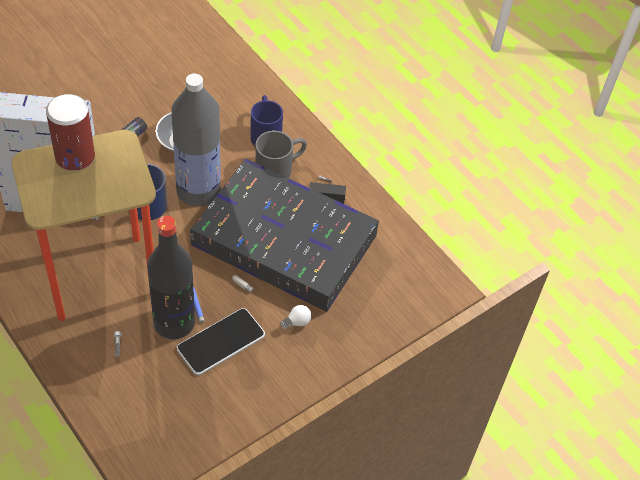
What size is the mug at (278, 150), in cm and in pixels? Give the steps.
Physical size ~ 8.8 cm
Opposite edges: (256, 140), (294, 158)
Apparent size = sqrt((294 - 256)**2 + (158 - 140)**2) = 42 px
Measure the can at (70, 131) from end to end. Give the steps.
Physical size ~ 13.0 cm
Opposite edges: (64, 95), (77, 170)
Apparent size = sqrt((77 - 64)**2 + (170 - 95)**2) = 76 px
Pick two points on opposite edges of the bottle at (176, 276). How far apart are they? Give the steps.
Physical size ~ 7.2 cm
Opposite edges: (149, 279), (192, 275)
Apparent size = sqrt((192 - 149)**2 + (279 - 275)**2) = 43 px
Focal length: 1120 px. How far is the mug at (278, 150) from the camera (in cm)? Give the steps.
Distance from the camera = focal length * physical size / apparent size = 1120 * 8.8 / 42 = 234.7 cm
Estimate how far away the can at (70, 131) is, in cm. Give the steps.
Distance from the camera = focal length * physical size / apparent size = 1120 * 13.0 / 76 = 191.6 cm
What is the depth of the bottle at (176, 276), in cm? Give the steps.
Distance from the camera = focal length * physical size / apparent size = 1120 * 7.2 / 43 = 187.5 cm
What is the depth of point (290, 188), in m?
2.183
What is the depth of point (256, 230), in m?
2.118
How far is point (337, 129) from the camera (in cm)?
321.5
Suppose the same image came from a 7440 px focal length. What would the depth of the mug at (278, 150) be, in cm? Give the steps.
Distance from the camera = focal length * physical size / apparent size = 7440 * 8.8 / 42 = 1558.9 cm
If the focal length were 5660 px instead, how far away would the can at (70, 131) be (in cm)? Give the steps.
Distance from the camera = focal length * physical size / apparent size = 5660 * 13.0 / 76 = 968.2 cm
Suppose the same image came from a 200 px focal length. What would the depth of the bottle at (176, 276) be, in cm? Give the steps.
Distance from the camera = focal length * physical size / apparent size = 200 * 7.2 / 43 = 33.5 cm
